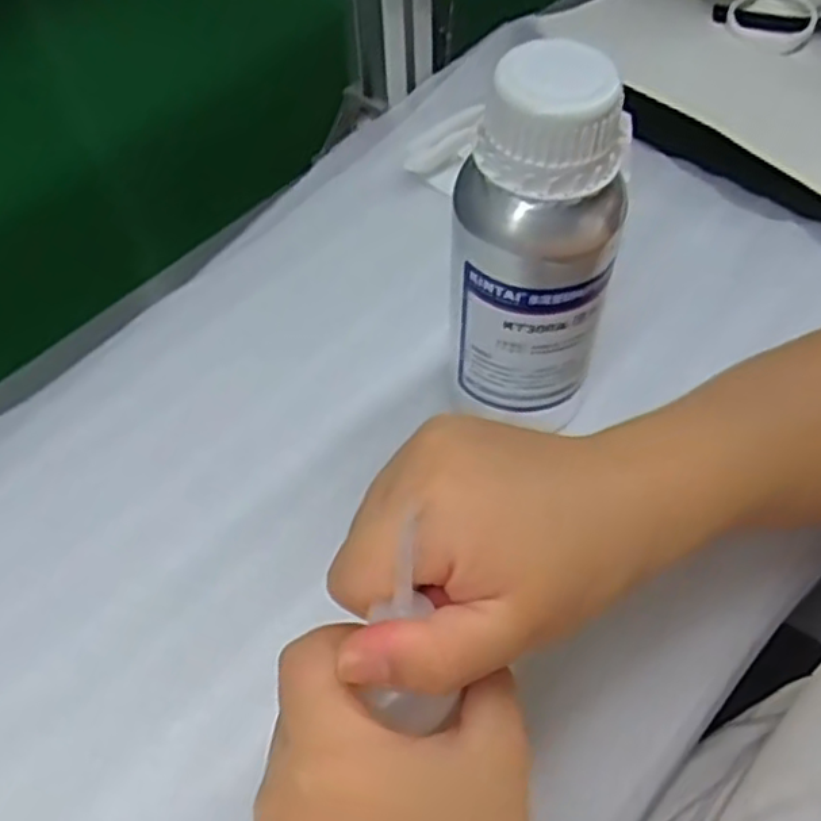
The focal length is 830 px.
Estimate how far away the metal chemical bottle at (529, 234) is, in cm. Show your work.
Edges: (579, 42), (487, 417)
Actual span ≈ 17.1 cm
Span in pixels = sqrt((579 - 487)^2 + (417 - 42)^2) = 386 px
Depth = focal length * actual span / span in pixels = 830 * 17.1 / 386 = 36.8 cm
